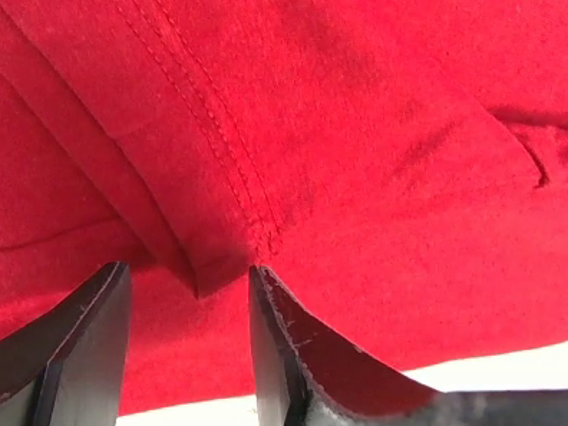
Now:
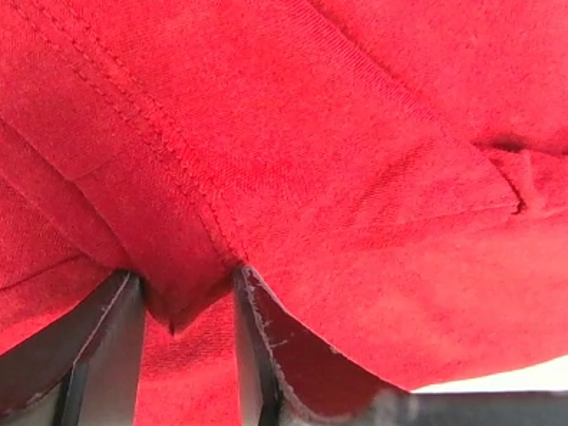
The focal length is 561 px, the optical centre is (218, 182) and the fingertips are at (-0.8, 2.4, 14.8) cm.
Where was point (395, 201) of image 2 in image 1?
[423, 176]
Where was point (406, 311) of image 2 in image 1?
[429, 284]
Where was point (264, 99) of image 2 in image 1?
[305, 69]
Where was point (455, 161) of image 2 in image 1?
[483, 137]
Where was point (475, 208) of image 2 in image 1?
[499, 182]
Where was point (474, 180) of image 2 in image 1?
[500, 155]
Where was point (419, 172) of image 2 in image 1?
[448, 148]
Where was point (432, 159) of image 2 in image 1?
[461, 136]
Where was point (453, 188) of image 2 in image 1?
[480, 163]
